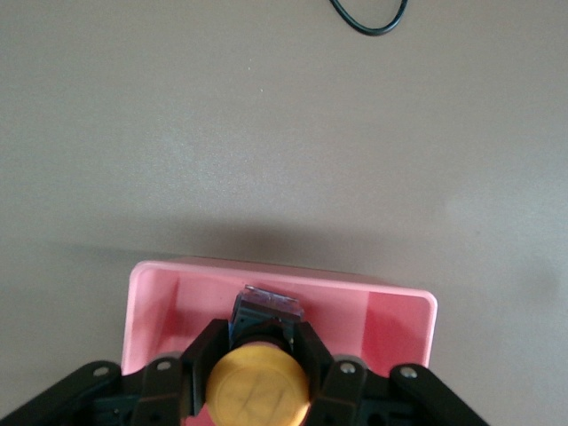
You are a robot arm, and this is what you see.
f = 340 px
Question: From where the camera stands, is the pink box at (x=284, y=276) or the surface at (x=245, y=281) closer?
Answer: The pink box at (x=284, y=276).

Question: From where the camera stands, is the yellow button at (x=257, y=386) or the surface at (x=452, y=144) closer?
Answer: The yellow button at (x=257, y=386).

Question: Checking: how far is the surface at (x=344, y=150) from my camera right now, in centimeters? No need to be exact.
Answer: 23cm.

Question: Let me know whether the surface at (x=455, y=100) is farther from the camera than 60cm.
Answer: No.

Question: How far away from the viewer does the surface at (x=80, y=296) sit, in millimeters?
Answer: 216mm.

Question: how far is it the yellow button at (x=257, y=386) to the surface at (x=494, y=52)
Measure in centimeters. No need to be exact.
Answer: 27cm.

